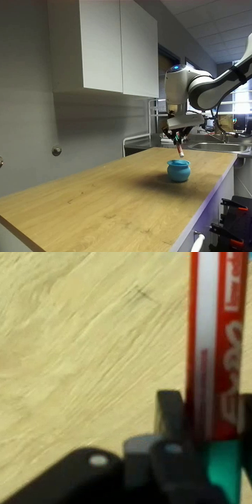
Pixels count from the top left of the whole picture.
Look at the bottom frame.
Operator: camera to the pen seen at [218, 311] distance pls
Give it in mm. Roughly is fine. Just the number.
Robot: 153
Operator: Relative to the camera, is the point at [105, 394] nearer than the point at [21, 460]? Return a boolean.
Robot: True
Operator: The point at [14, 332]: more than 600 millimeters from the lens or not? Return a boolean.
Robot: False
